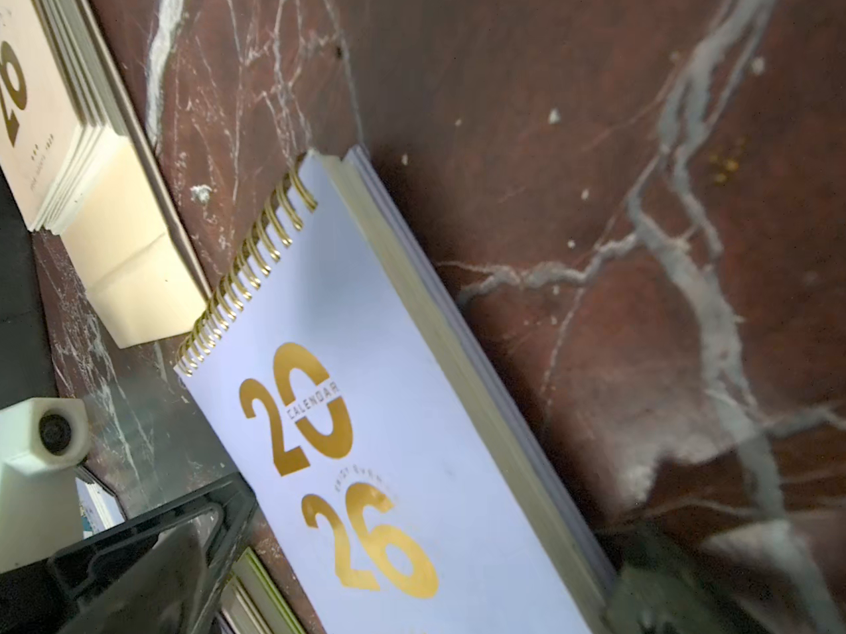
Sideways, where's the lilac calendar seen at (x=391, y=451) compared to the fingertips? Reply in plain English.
0.006 metres left.
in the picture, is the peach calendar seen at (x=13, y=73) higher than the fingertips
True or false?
True.
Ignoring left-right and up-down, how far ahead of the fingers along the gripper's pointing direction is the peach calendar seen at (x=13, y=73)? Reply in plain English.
It's 0.151 metres.
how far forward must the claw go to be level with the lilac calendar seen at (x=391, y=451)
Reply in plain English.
The lilac calendar seen at (x=391, y=451): 0.023 metres.
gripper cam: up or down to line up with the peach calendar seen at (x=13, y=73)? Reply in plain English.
Up, as the camera sees it.
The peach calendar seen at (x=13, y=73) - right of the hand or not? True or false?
False.
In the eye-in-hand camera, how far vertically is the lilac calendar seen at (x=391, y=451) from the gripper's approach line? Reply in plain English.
Target offset 0.003 metres up.
